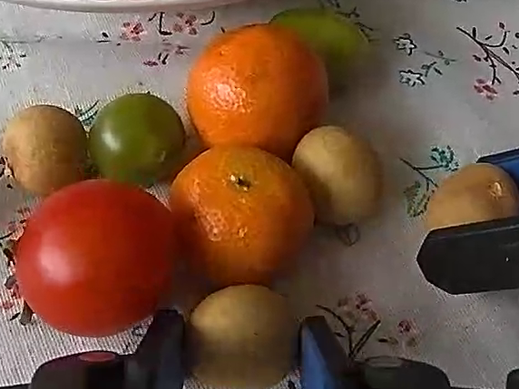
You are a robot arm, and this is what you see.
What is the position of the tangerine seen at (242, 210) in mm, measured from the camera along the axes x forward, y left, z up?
(159, -1, -8)
